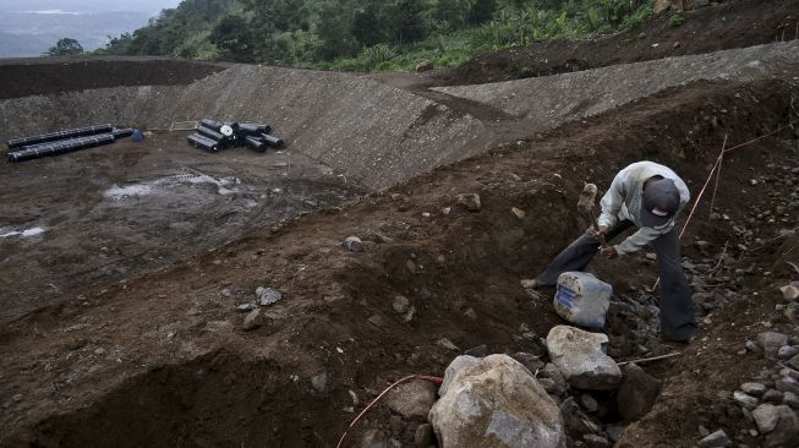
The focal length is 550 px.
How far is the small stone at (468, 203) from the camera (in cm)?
661.1
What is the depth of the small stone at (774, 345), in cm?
377.3
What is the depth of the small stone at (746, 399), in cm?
334.4
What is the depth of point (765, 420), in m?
3.168
